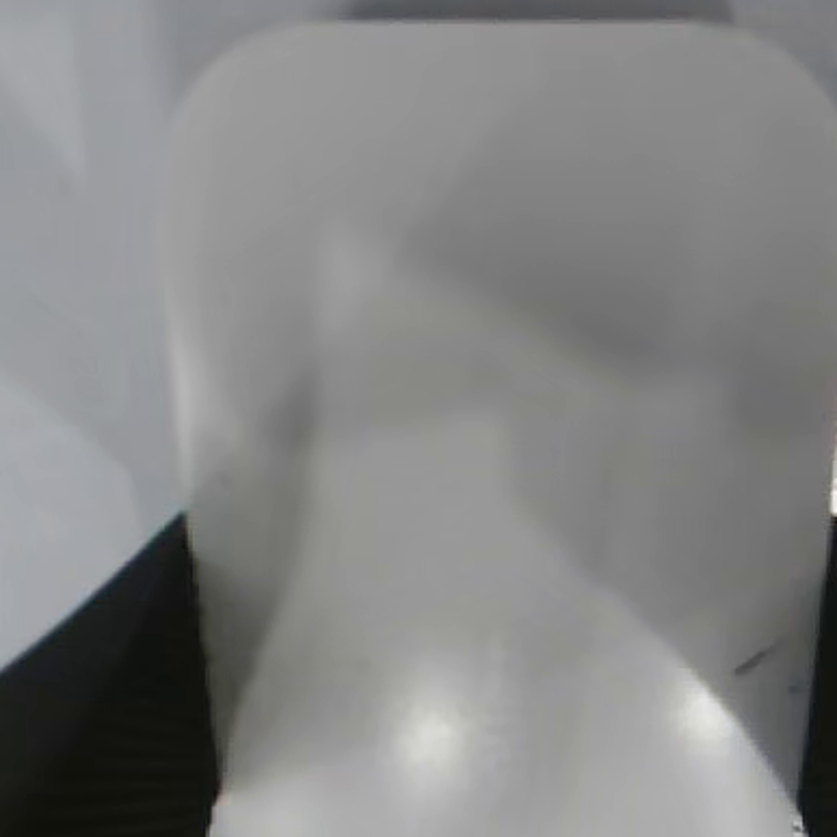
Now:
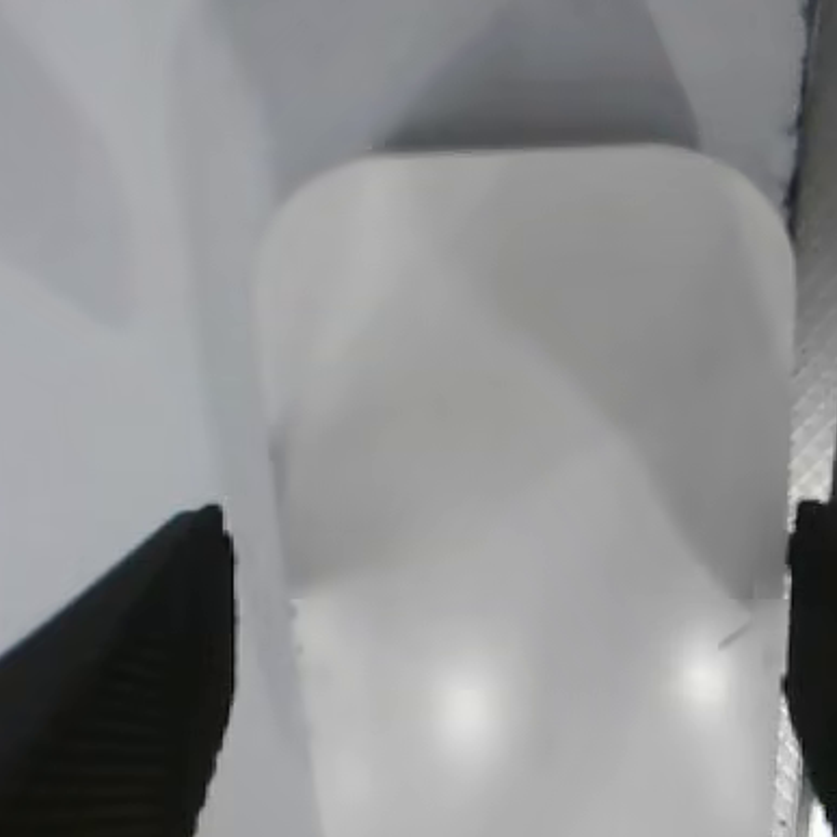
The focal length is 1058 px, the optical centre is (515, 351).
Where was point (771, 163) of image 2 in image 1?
[834, 51]
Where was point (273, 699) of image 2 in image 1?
hidden
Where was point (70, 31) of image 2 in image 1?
out of view
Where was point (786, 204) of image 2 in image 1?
out of view
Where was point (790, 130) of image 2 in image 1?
out of view
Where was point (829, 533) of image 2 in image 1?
on the gripper
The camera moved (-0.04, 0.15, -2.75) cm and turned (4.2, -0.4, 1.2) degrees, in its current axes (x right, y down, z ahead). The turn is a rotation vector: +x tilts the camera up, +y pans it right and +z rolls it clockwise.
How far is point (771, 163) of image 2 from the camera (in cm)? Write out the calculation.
In image 1: (834, 51)
Lens distortion: small
With the camera's turn undone = (834, 51) rotated by (-4.2, 0.4, -1.2) degrees = (831, 126)
Disparity in x = 831 - 771 = 60 px
Pixels from centre = 831 - 515 = 316 px
Depth = (focal length · move right - pixels from centre · move ahead) / disparity = (1058 · (-0.04) - 316 · (-2.75)) / 60 = (-42.32 - (-869)) / 60 = 826.68 / 60 = 13.8 cm
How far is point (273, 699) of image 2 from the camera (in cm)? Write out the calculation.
In image 1: hidden, so can't triangulate
Depth by eye ≈ 16.9 cm
